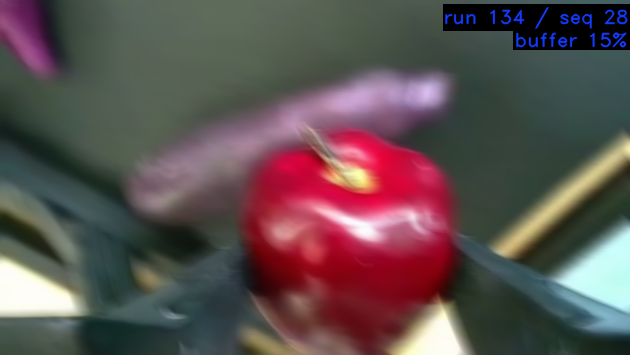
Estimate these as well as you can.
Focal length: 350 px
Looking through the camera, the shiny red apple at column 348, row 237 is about 8 centimetres away.
